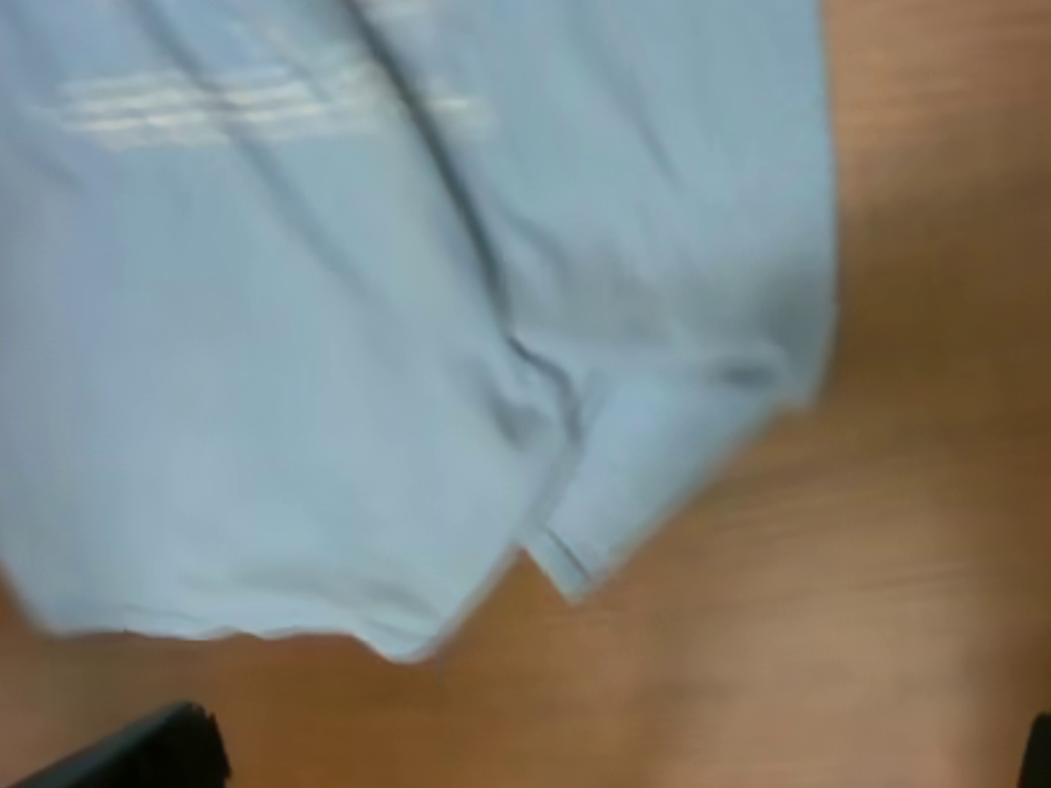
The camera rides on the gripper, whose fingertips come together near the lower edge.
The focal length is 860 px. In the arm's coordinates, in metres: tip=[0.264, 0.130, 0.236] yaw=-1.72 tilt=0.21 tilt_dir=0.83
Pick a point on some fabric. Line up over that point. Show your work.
Fabric: at (341, 359)
Where the gripper would land: (741, 331)
Gap right in the picture ≈ -0.170 m
Gap up in the picture ≈ -0.018 m
Picture right, in the arm's axes = (cos(yaw), sin(yaw)) = (cos(-1.72), sin(-1.72)) = (-0.149, -0.989)
Picture up, in the arm's axes = (-sin(yaw), cos(yaw)) = (0.989, -0.149)
Move = gap right · picture right + gap up · picture up = -0.170 · (-0.149, -0.989) + (-0.018) · (0.989, -0.149) = (0.008, 0.171) m
Target = tip + move = (0.264, 0.130) + (0.008, 0.171) = (0.272, 0.301) m
Length of the move = √(0.008² + 0.171²) = 0.171 m
Lined up to begin with (within 0.02 m)? 0.171 ≥ 0.02, so no
